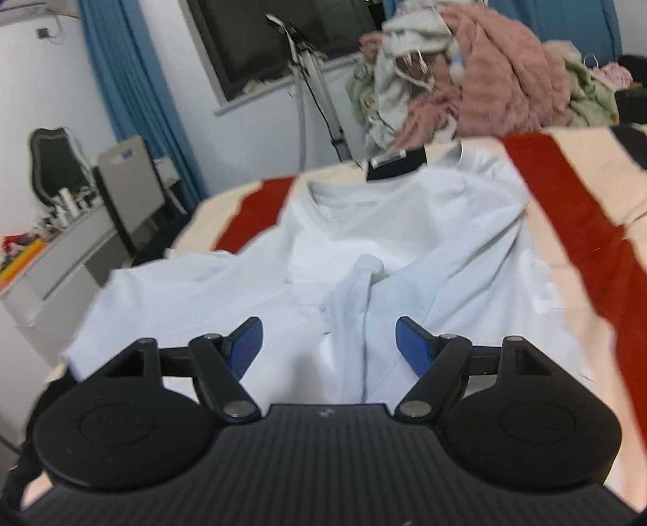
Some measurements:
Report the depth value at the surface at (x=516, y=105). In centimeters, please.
67.9cm.
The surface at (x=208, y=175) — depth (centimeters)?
Estimated at 172.5cm.
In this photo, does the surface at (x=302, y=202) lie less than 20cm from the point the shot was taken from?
No
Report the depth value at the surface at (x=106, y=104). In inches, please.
Somewhere near 53.8in.
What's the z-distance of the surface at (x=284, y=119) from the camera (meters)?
1.488m or so.
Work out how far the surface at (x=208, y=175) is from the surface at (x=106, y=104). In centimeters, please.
roughly 90.5cm
